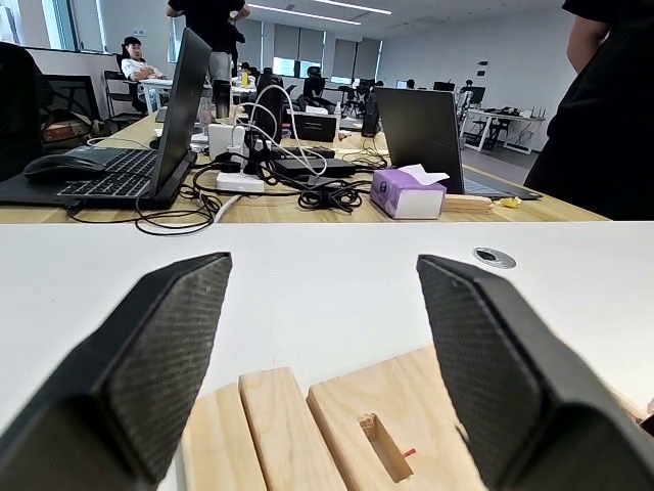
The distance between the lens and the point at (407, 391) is 21.4 cm.
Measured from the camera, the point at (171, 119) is 45.5 cm away.
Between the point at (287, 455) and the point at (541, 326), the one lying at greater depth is the point at (287, 455).
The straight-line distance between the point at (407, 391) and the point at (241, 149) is 58.3 cm.
